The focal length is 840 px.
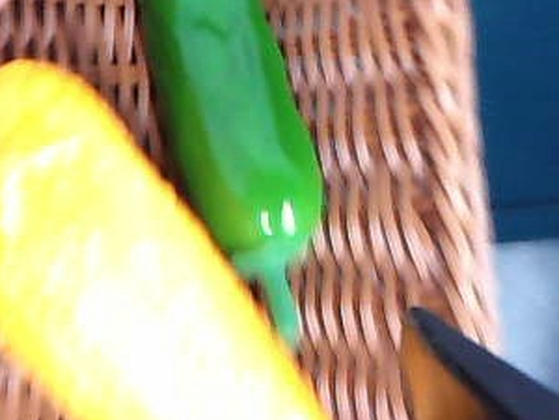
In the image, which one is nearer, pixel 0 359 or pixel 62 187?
pixel 62 187

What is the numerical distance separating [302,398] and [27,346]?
59mm

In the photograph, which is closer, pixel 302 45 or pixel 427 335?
pixel 427 335

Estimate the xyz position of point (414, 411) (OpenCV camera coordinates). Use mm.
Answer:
(18, 27, 122)

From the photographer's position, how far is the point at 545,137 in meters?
0.287

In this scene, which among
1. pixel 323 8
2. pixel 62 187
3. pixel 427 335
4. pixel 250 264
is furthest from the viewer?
pixel 323 8

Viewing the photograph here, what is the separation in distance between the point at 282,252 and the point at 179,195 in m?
0.026

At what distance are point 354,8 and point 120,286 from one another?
90mm

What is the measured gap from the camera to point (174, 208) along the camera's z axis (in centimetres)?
17.1

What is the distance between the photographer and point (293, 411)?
0.591ft

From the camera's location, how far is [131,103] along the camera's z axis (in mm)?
204

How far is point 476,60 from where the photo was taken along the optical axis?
27.3 cm

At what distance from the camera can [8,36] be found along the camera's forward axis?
193mm

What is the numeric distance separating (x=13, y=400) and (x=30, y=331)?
44 millimetres

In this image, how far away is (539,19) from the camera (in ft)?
0.938

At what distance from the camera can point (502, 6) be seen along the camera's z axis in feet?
0.914

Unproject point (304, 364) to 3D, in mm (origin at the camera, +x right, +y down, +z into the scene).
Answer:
(6, 37, 212)
